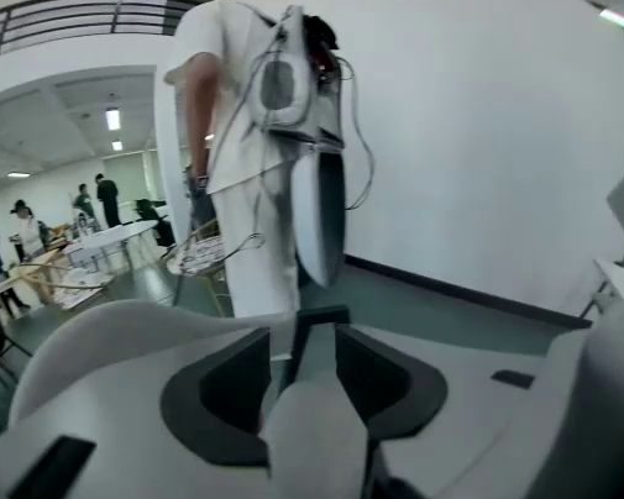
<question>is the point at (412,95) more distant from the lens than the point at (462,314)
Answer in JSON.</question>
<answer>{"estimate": false}</answer>
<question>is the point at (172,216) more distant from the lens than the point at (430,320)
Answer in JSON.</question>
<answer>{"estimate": true}</answer>
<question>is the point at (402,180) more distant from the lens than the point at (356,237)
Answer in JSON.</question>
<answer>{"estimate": false}</answer>
